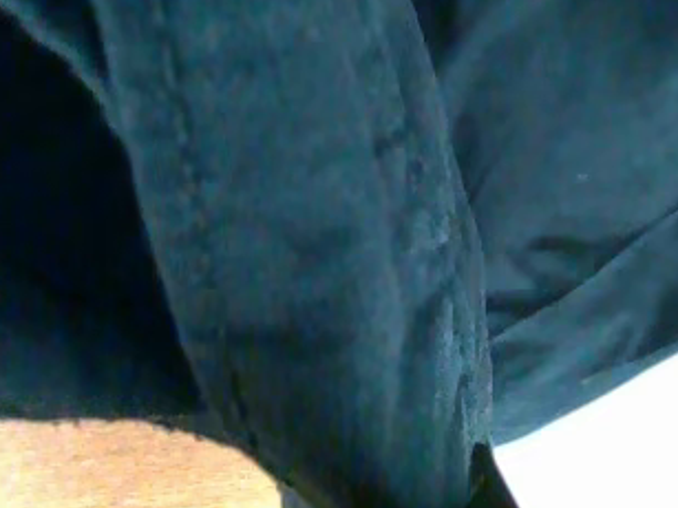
Work out how far the point at column 257, row 493 is from the camera's viewpoint. A rough figure will do. Answer in a sentence.
Answer: It's about 326 mm away.
distance from camera to the point at column 573, row 261? A rough figure will do. Tell me briefly.
Answer: About 317 mm from the camera.
Camera-to-point at column 581, row 447 range? A rough figure will do. Tell me briefly.
Answer: Roughly 355 mm.
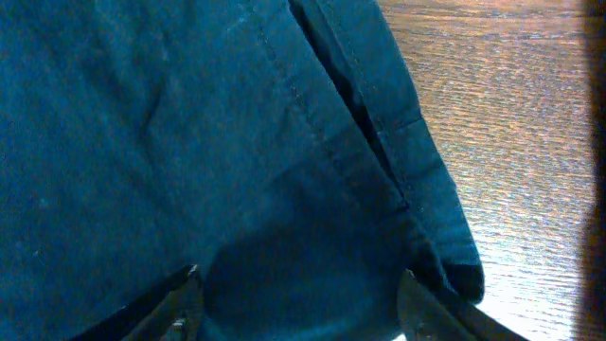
Work out how far the point at column 383, row 44 is from the camera's viewpoint. A rough figure will do. Answer in a sentence.
Answer: It's about 98 mm away.
distance from camera to the point at column 597, row 240? A rough figure will do. Tell me briefly.
Answer: About 99 mm from the camera.
Camera-to-point at column 165, row 22 range? A rough figure will do. Tell me briefly.
Answer: Roughly 106 mm.
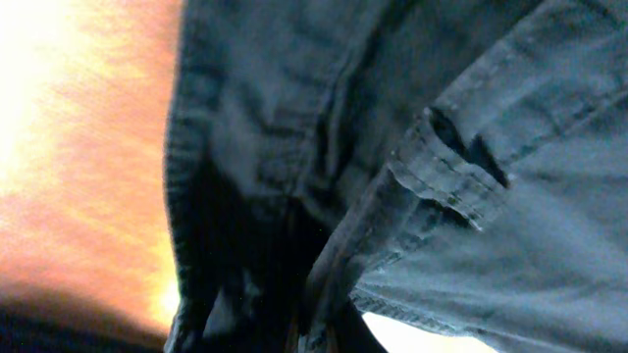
Work out how far the point at column 544, row 171 is from the camera's viewpoint. A rough figure will do. Answer in a sentence.
Answer: It's about 123 mm away.
distance from camera to the point at column 288, row 65? A rough figure will do. Tell me briefly.
Answer: About 90 mm from the camera.
Camera-to-point at column 103, row 320 range? A rough figure will do. Tell me briefly.
Answer: Roughly 161 mm.
